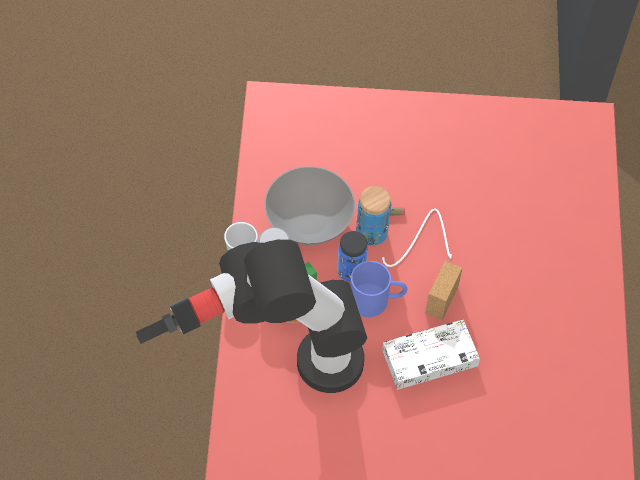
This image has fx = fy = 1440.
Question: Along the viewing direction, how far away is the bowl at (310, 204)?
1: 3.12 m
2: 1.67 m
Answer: 1

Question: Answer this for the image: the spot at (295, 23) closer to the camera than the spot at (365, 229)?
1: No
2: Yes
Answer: 1

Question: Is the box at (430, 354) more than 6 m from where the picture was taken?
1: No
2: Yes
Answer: 1

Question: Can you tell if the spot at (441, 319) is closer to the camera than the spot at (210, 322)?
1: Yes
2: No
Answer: 1

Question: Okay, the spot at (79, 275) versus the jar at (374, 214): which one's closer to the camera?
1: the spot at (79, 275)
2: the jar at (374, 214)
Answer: 2

